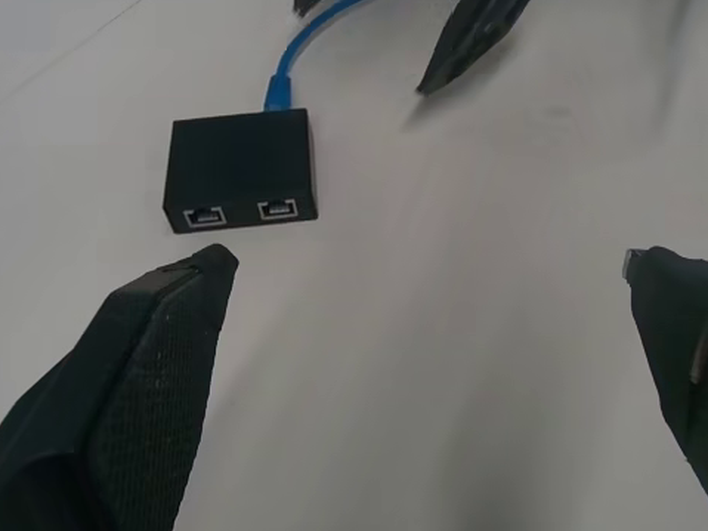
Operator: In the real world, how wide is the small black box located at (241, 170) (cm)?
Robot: 5.3
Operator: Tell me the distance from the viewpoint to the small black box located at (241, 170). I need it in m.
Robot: 0.211
